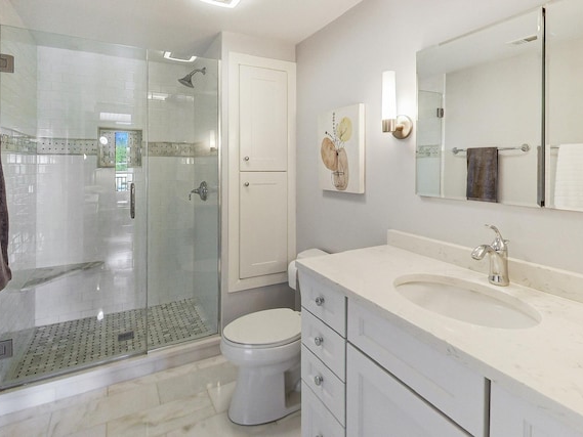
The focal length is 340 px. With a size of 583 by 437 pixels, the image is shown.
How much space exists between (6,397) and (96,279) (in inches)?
39.1

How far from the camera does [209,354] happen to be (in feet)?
7.75

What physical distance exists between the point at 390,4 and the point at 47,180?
2.53 m

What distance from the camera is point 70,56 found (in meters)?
2.43

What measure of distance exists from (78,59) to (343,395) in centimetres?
278

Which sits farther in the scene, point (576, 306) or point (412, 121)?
point (412, 121)

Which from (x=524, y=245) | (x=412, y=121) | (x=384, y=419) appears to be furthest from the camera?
(x=412, y=121)

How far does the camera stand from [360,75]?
6.49ft

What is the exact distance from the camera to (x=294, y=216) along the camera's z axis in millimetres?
2685

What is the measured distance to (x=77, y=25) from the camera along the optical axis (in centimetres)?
220

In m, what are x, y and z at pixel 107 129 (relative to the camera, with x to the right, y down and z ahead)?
(-1.39, -0.67, 2.55)

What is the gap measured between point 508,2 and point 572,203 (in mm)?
755

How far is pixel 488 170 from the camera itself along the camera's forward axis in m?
1.35

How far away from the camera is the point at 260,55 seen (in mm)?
2438

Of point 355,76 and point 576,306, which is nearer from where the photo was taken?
point 576,306

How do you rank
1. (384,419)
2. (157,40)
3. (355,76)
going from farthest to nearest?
(157,40) → (355,76) → (384,419)

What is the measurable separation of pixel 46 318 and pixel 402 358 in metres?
2.66

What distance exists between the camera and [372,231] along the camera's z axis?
1.96 meters

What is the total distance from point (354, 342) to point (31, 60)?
2.64 metres

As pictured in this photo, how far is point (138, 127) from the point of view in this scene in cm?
261

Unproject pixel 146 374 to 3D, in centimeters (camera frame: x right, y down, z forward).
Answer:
(-92, 98, 215)

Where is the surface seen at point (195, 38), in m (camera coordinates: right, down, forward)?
(-0.69, -1.28, 2.43)

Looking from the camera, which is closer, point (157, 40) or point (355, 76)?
point (355, 76)
